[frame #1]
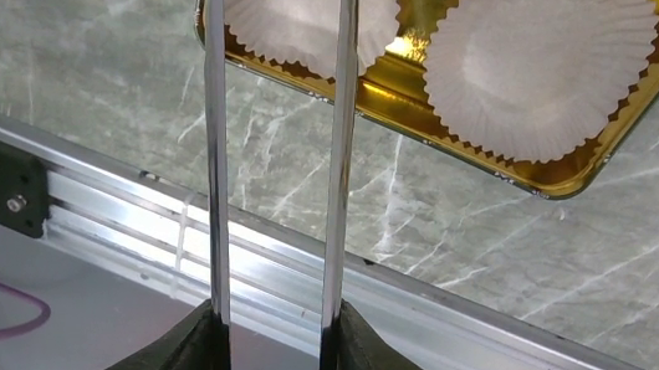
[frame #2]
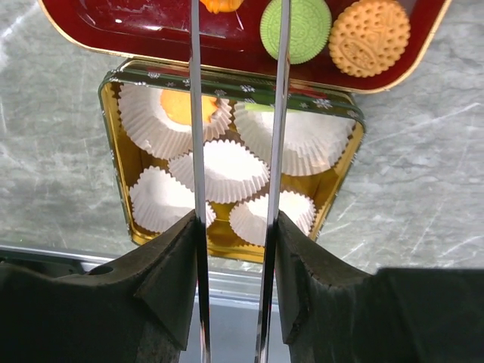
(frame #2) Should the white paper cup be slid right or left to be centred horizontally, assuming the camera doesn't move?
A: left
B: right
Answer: B
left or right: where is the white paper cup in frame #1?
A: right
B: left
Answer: A
